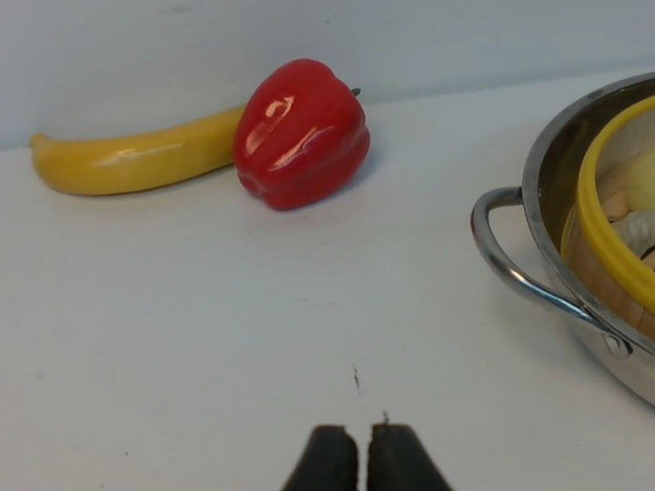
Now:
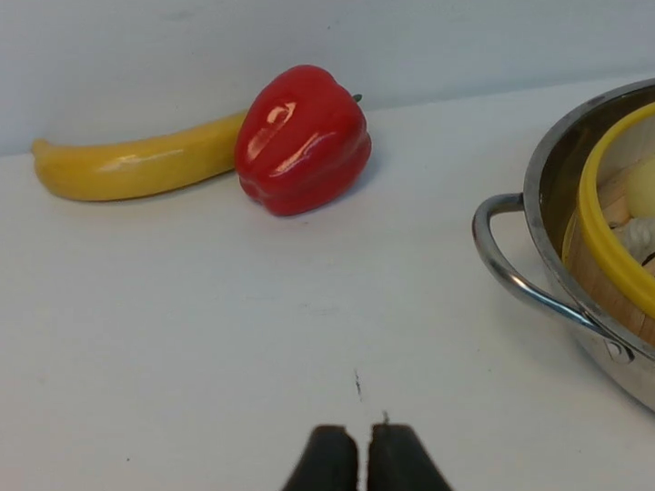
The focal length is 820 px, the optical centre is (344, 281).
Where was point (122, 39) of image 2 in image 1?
[120, 33]
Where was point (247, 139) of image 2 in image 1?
[246, 133]
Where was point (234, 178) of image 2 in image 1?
[232, 172]
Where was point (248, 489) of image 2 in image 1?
[247, 483]
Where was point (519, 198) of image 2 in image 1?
[518, 192]
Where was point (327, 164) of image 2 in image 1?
[325, 158]
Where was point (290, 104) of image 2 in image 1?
[289, 98]
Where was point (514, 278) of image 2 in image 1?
[513, 272]
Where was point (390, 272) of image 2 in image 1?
[389, 266]
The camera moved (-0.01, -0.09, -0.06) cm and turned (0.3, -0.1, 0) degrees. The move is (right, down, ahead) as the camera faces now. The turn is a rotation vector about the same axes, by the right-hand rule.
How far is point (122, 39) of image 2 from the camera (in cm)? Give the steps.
Match in image 1: (120, 33)
Lens distortion: small
With the camera's turn undone = (120, 33) rotated by (-0.3, 0.1, 0) degrees = (122, 38)
Disparity in y = 38 − 39 = -1 px, too small to triangulate
Depth ≈ 54.9 cm
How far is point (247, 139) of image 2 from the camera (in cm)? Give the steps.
Match in image 1: (246, 133)
Lens distortion: small
With the camera's turn undone = (246, 133) rotated by (-0.3, 0.1, 0) degrees = (248, 137)
Disparity in y = 137 − 139 = -2 px, too small to triangulate
Depth ≈ 50.5 cm
